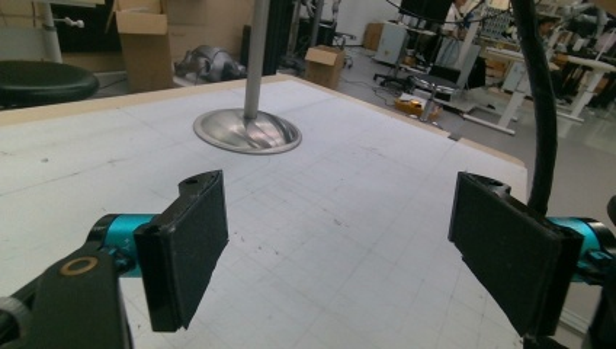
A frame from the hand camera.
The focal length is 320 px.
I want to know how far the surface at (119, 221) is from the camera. Somewhere near 7.5 cm.
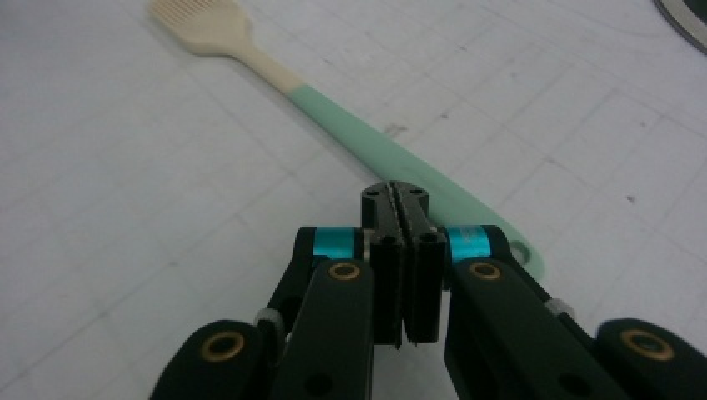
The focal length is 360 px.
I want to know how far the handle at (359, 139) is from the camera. Somewhere near 13.6 cm.
